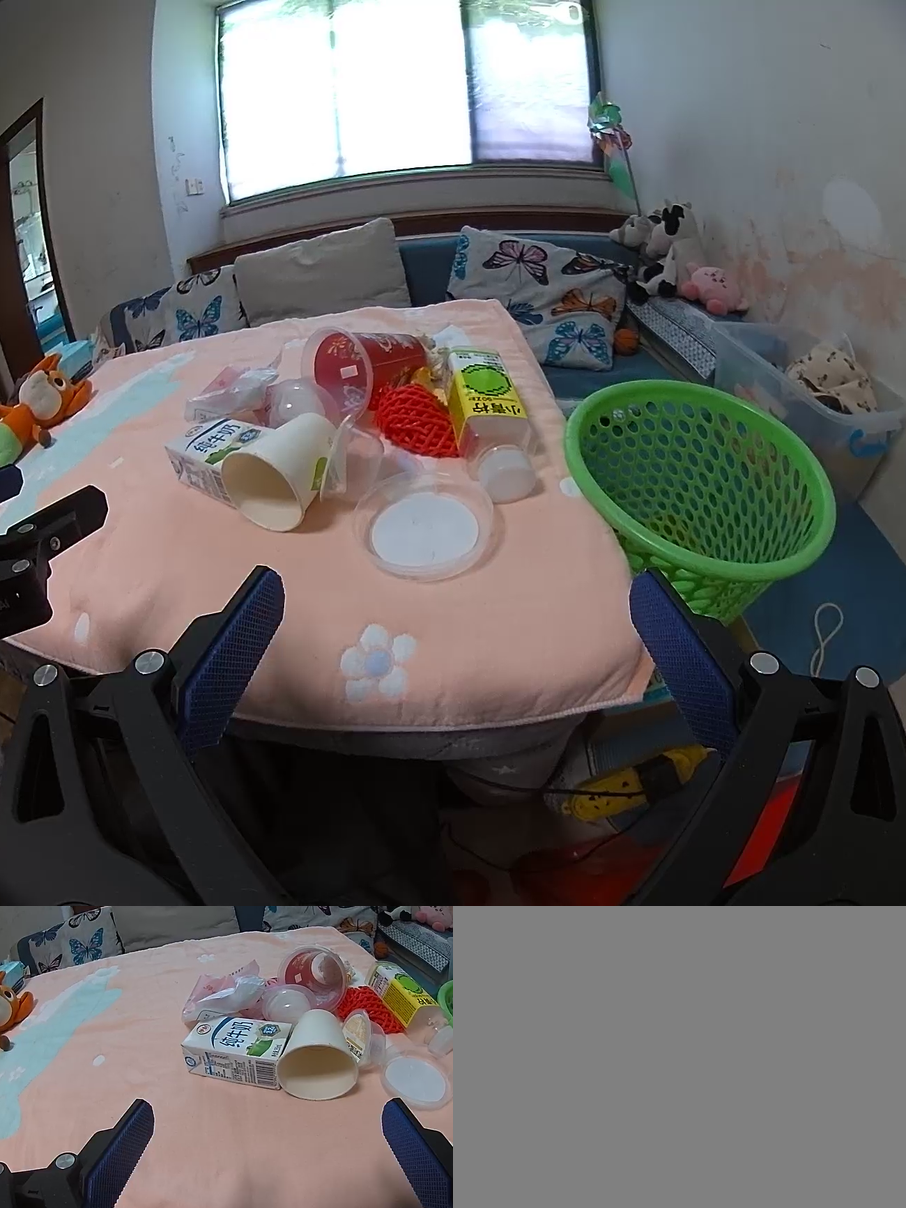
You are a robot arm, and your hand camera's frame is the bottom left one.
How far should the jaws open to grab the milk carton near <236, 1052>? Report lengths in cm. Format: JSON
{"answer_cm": 7.2}
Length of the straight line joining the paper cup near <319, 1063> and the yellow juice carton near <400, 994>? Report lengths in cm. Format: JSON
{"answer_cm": 16.3}
